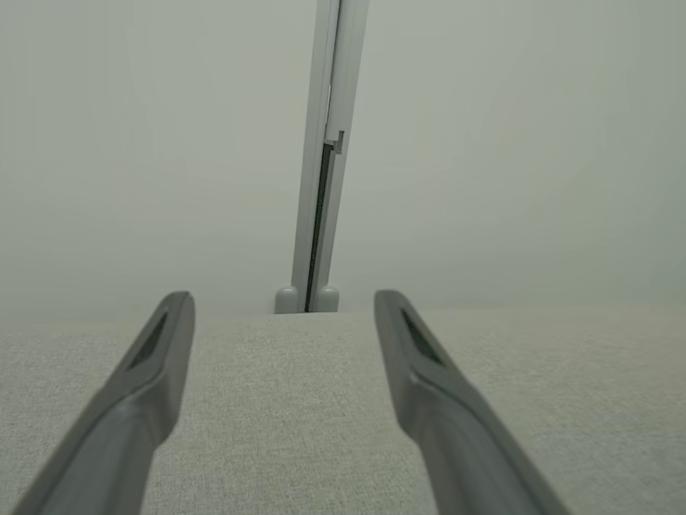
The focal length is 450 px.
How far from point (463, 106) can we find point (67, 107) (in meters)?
0.581

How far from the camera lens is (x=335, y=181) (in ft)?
2.390

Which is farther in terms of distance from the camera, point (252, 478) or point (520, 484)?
point (252, 478)

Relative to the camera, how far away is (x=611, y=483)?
0.280 metres

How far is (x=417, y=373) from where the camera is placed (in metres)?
0.081

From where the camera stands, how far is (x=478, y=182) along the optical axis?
0.807 m

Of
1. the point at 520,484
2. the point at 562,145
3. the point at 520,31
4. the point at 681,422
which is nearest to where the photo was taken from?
the point at 520,484

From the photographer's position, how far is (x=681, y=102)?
86.9 centimetres

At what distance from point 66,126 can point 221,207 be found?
23.8 centimetres

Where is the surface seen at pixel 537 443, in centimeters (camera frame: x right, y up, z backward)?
(12.6, -12.1, -30.4)

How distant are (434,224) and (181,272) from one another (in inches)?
17.24

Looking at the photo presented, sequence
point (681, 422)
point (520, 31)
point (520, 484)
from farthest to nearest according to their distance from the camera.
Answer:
point (520, 31)
point (681, 422)
point (520, 484)

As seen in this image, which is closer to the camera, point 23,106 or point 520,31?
point 23,106

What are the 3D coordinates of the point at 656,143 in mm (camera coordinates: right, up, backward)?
(575, 210, -888)

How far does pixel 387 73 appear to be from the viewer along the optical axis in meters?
0.688

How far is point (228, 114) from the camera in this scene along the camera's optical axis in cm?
63.9

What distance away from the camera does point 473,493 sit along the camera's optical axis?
2.51 inches

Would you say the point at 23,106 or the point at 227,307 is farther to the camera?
the point at 227,307

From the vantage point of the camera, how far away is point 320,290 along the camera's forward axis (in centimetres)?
79.8

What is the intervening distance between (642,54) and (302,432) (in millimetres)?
867

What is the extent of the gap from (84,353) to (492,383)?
320 mm

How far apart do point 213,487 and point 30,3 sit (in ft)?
1.973

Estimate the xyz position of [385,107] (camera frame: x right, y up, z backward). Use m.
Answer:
(0.063, 0.227, -0.707)
